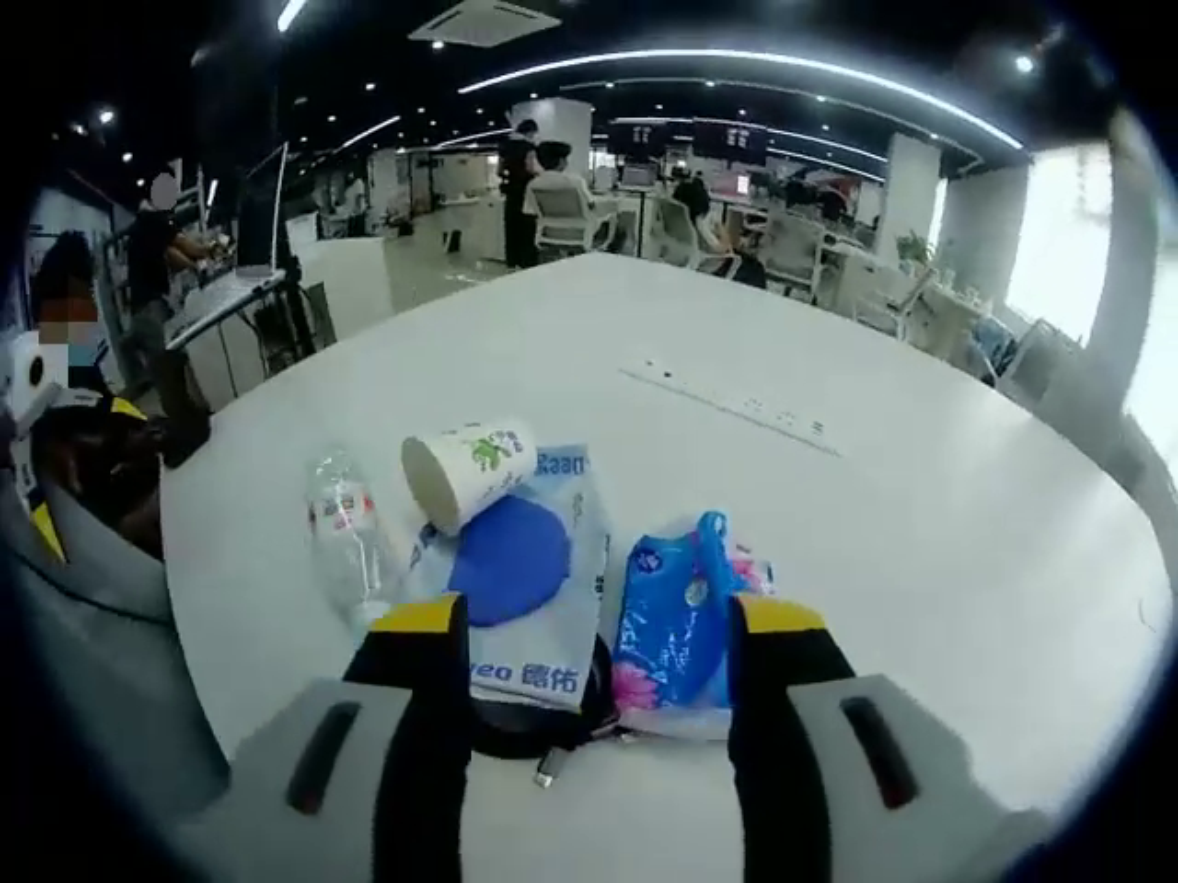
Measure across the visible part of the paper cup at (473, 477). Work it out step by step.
True size ≈ 5.7 cm
Edge pixels: (464, 428), (480, 513)
Size in pixels = √((480 - 464)² + (513 - 428)²) = 86 px
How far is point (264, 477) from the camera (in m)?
0.300
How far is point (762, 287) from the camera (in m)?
2.282
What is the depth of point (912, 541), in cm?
26.5
